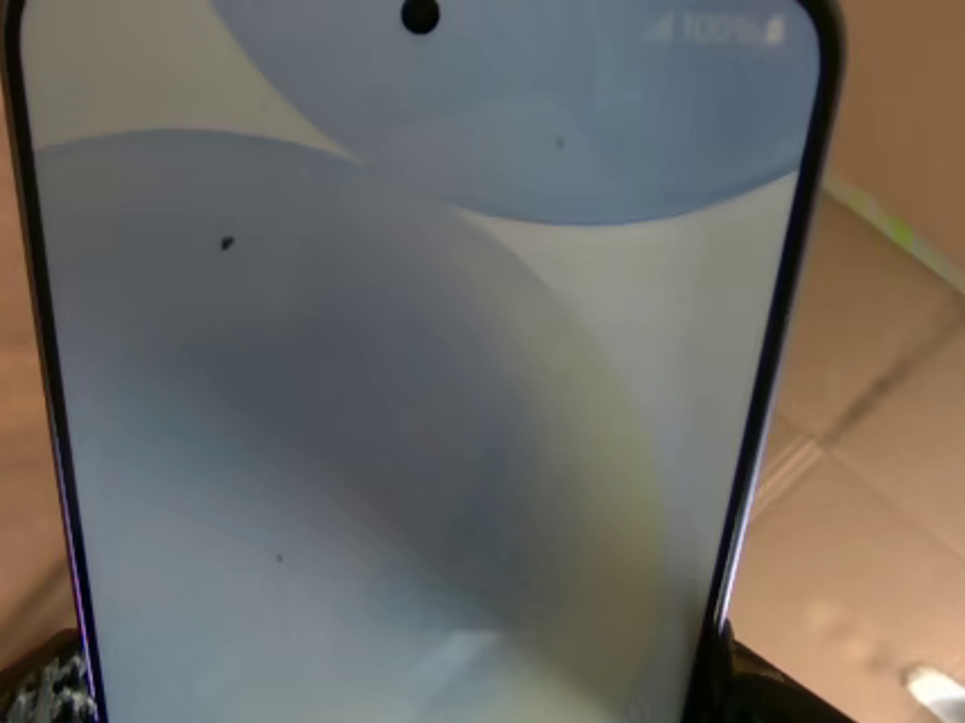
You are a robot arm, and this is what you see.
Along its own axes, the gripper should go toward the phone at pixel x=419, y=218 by 0.2 cm right and 5.7 cm up.
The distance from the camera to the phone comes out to 7.2 cm.
